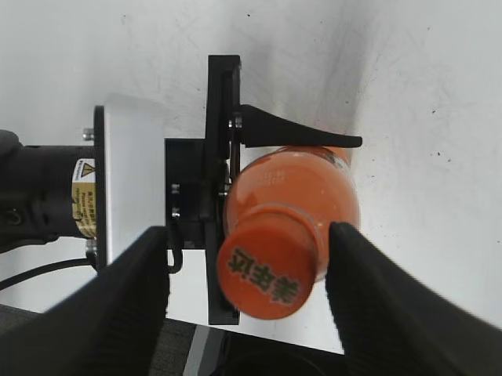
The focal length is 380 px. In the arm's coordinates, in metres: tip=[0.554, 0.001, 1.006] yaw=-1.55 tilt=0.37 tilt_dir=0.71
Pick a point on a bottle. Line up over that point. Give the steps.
Bottle: at (283, 203)
Spot straight below the gripper: (249, 254)
Gap right in the picture ≈ 0.009 m
Gap up in the picture ≈ 0.013 m
Picture right, in the arm's axes = (cos(yaw), sin(yaw)) = (cos(-1.55), sin(-1.55)) = (0.021, -1.000)
Picture up, in the arm's axes = (-sin(yaw), cos(yaw)) = (1.000, 0.021)
Move = gap right × picture right + gap up × picture up = 0.009 × (0.021, -1.000) + 0.013 × (1.000, 0.021) = (0.013, -0.009) m
Target = tip + move = (0.554, 0.001) + (0.013, -0.009) = (0.567, -0.008) m
Distance to move = √(0.013² + (-0.009)²) = 0.016 m
Lined up to begin with (within 0.02 m)? 0.016 < 0.02, so yes
